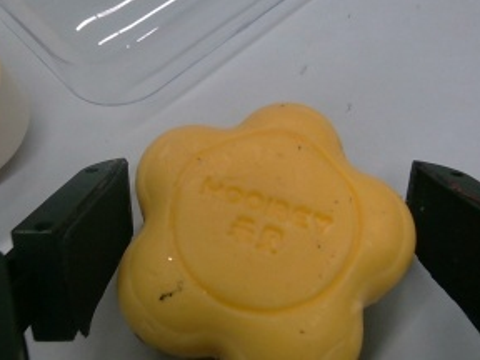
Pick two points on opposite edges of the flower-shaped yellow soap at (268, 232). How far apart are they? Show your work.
Real span: about 5.6 cm
Endpoints: (140, 232), (414, 232)
Span in pixels = 414 - 140 = 274 px
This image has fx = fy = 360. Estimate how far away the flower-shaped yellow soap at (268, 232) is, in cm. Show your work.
Distance from the camera = focal length * real span / span in pixels = 360 * 5.6 / 274 = 7.4 cm
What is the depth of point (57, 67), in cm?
13.6
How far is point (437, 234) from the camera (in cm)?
7.9
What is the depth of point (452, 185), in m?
0.076
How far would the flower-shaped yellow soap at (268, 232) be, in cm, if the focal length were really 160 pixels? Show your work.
Distance from the camera = focal length * real span / span in pixels = 160 * 5.6 / 274 = 3.3 cm
